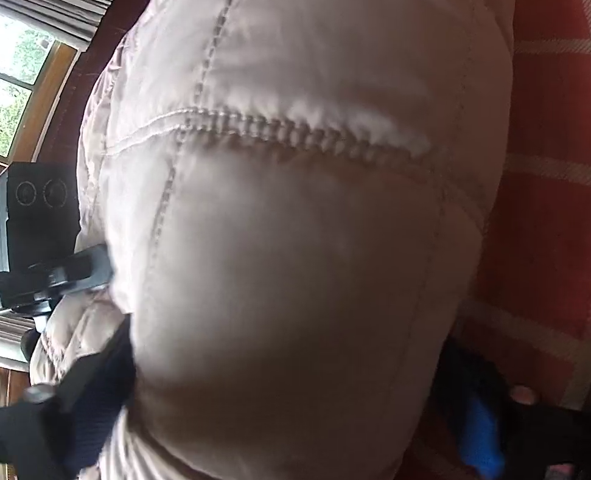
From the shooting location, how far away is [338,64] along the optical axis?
6.2 cm

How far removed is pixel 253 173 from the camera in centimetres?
6.2

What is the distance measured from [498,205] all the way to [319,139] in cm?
6.8

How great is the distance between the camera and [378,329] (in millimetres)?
67

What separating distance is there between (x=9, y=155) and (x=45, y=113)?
0.365 metres

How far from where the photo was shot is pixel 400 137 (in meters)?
0.062

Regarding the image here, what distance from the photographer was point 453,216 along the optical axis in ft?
0.225

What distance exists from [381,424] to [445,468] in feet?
0.119

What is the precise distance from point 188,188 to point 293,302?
2.8 cm

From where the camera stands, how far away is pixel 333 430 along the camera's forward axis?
2.74 inches

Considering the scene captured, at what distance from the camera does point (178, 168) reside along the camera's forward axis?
6.8 centimetres

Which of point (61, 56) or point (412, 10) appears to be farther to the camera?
point (61, 56)

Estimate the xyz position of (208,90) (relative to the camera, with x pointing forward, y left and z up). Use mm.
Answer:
(68, 17, 29)

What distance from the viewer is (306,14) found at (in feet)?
0.205

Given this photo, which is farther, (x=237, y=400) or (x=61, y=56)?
(x=61, y=56)

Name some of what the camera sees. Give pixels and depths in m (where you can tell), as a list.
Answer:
- jacket (311,218): 0.062 m
- black box (31,212)

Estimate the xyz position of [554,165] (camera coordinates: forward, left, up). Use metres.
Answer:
(0.086, -0.074, 0.020)
